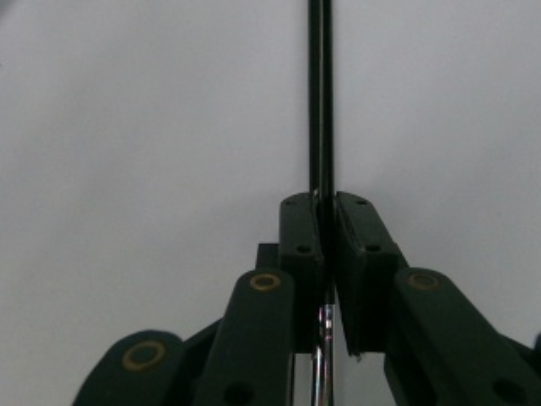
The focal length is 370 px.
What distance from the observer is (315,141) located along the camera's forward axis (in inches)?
4.36

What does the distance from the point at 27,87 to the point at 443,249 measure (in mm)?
141

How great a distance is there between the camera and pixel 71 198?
0.389ft

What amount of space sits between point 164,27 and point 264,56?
1.33 inches

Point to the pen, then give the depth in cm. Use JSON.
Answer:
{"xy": [318, 93], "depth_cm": 11.1}

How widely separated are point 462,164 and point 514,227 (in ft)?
0.079

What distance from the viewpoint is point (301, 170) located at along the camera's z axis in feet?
0.368

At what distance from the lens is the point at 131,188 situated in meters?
0.117

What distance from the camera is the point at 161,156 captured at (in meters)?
0.117

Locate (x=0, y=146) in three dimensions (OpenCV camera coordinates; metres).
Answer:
(-0.087, -0.018, 0.122)

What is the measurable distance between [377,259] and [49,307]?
0.104 meters

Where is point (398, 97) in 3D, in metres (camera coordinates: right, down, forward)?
(0.039, -0.032, 0.111)

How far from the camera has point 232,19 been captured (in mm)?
117

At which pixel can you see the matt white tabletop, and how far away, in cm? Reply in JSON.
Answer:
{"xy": [97, 153], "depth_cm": 11.9}

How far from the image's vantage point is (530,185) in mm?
106

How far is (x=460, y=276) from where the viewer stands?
10.6 cm
